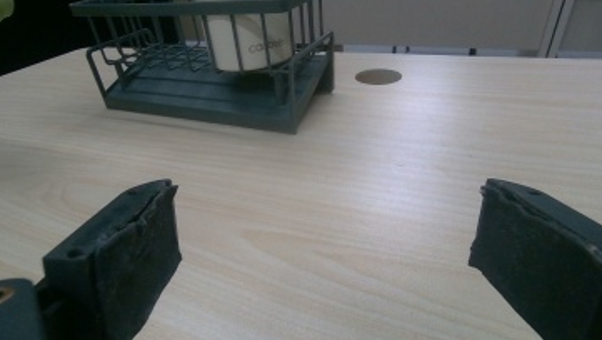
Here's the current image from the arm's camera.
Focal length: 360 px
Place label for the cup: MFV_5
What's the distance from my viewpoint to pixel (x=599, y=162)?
About 244 mm.
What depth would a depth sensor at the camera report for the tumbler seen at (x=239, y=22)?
About 274 mm.
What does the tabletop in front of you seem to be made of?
Light wood or wood-effect laminate
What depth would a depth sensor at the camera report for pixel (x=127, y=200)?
About 81 mm.
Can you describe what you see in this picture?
Two dark gripper fingers reach over a pale wood-grain table, with a dark rack holding a white cup and a round brownish disc shape farther back.
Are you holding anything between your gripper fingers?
No, nothing
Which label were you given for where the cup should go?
The cup should go to MFV_5.
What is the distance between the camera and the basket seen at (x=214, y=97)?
About 337 mm.
